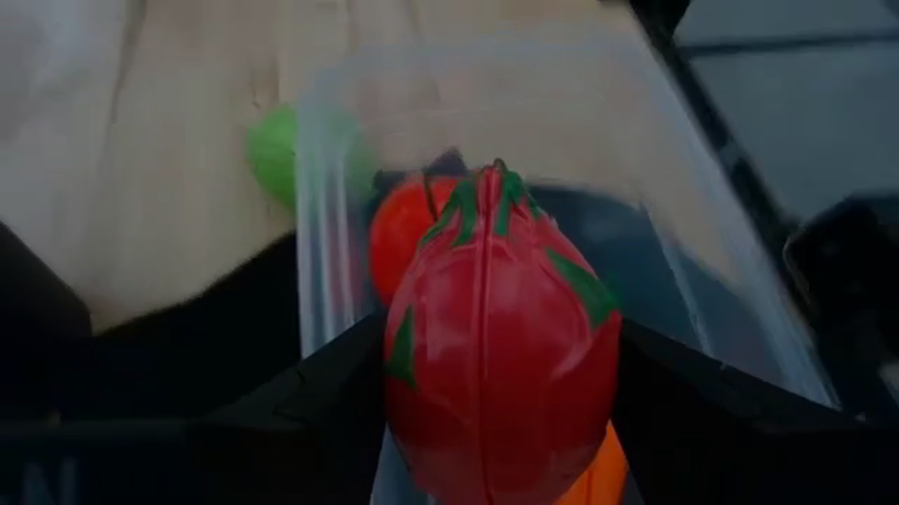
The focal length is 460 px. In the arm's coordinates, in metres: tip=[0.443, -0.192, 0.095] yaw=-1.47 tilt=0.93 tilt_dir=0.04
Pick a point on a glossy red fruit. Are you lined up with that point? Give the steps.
Glossy red fruit: pixel (502, 337)
Going straight down, the gripper lands at: (495, 335)
Error right in the picture ≈ -0.005 m
Error up in the picture ≈ -0.016 m
Picture right, in the arm's axes = (cos(yaw), sin(yaw)) = (cos(-1.47), sin(-1.47)) = (0.101, -0.995)
Picture up, in the arm's axes = (-sin(yaw), cos(yaw)) = (0.995, 0.101)
Move = error right × picture right + error up × picture up = -0.005 × (0.101, -0.995) + (-0.016) × (0.995, 0.101) = (-0.016, 0.003) m
New position = tip + move = (0.443, -0.192) + (-0.016, 0.003) = (0.427, -0.189) m
Distance to move = √((-0.016)² + 0.003²) = 0.016 m
Lined up (within 0.02 m)? 0.016 < 0.02, so yes
